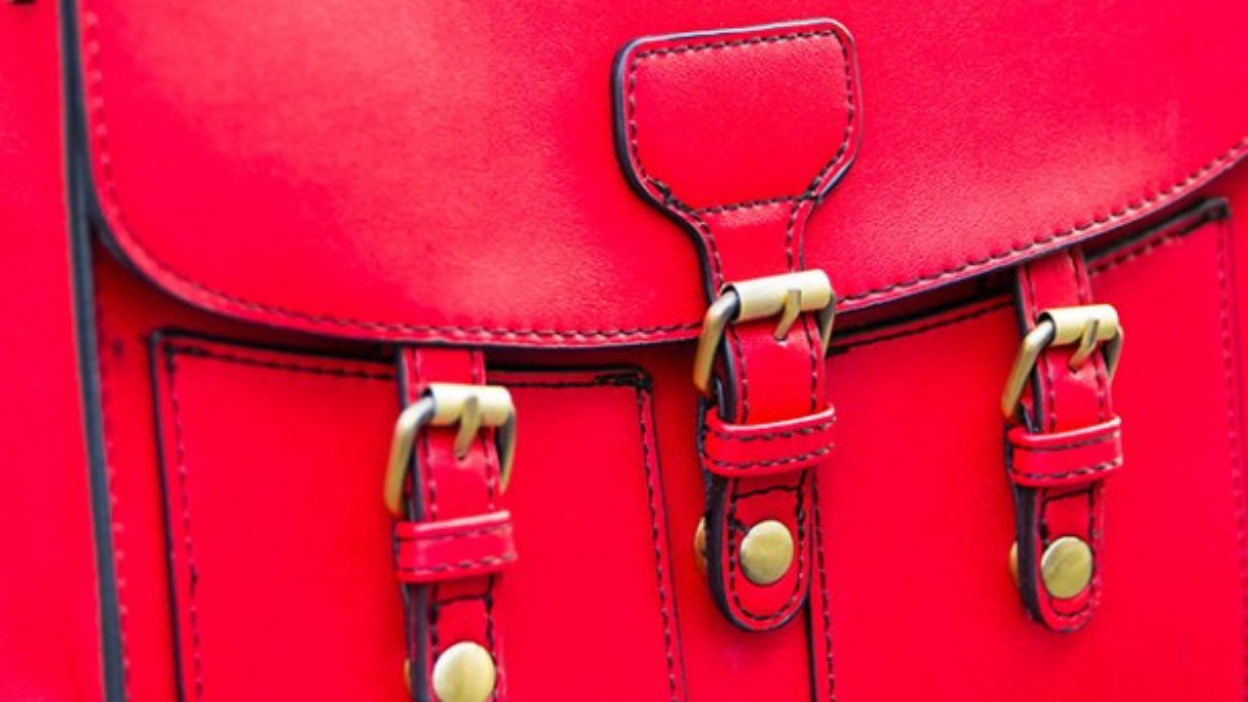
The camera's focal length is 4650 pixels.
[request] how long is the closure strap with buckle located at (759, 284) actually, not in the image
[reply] Around 12.5 centimeters.
